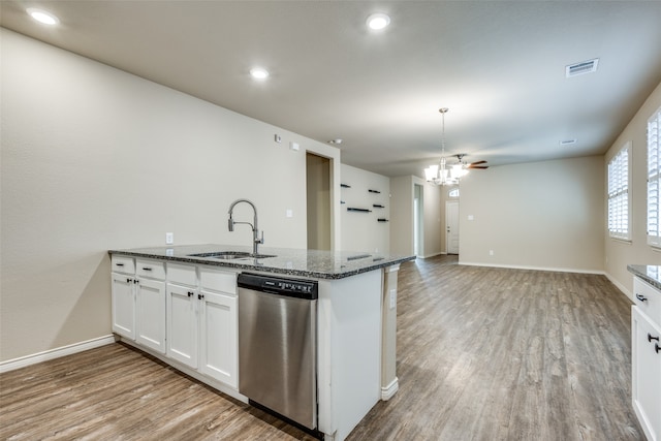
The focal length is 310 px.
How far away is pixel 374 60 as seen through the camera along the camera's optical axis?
272 cm

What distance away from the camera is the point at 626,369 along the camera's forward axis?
242 cm

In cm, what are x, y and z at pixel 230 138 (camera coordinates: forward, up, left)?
(390, 102, 125)

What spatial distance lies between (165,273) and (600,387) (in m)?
3.22

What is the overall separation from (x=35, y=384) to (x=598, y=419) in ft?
11.8

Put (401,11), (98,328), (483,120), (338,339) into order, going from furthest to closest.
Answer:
(483,120) > (98,328) > (401,11) > (338,339)

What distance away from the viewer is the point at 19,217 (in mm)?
2365

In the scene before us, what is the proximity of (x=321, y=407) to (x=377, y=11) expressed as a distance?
95.4 inches

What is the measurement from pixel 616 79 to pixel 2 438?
5.39 m

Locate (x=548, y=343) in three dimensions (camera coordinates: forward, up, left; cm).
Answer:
(297, -117, -208)

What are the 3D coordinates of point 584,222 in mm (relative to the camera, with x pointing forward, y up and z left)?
(6863, -45, -5581)

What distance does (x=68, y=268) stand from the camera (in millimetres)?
2609

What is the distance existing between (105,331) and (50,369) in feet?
1.65

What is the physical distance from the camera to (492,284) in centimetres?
573

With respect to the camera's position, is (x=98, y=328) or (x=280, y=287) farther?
(x=98, y=328)

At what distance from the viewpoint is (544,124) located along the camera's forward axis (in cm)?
443

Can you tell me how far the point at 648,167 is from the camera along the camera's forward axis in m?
3.57

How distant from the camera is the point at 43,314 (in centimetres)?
250

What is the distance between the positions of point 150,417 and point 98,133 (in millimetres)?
2372

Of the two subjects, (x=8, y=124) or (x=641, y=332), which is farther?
(x=8, y=124)

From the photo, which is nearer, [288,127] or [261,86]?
[261,86]

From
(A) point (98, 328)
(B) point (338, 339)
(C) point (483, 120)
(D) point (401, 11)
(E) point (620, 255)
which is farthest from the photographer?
(E) point (620, 255)

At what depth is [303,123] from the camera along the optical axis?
14.4ft
